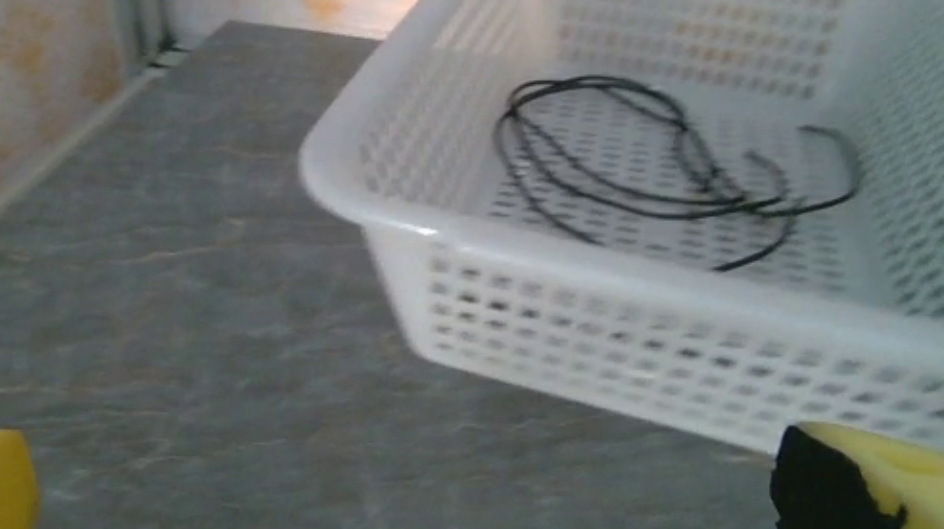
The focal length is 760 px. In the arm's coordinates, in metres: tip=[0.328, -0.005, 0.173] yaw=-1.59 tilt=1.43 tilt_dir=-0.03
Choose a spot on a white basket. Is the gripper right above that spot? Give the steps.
White basket: pixel (873, 324)
Where the gripper would land: below the image
Error right in the image ≈ 0.122 m
Error up in the image ≈ 0.082 m
Image right, in the arm's axes = (cos(yaw), sin(yaw)) = (cos(-1.59), sin(-1.59)) = (-0.019, -1.000)
Image up, in the arm's axes = (-sin(yaw), cos(yaw)) = (1.000, -0.019)
Move = error right × image right + error up × image up = 0.122 × (-0.019, -1.000) + 0.082 × (1.000, -0.019) = (0.080, -0.124) m
Goal = tip + move = (0.328, -0.005) + (0.080, -0.124) = (0.408, -0.129) m
Length of the move = √(0.080² + (-0.124)²) = 0.148 m
Lined up (within 0.02 m)? 0.148 ≥ 0.02, so no
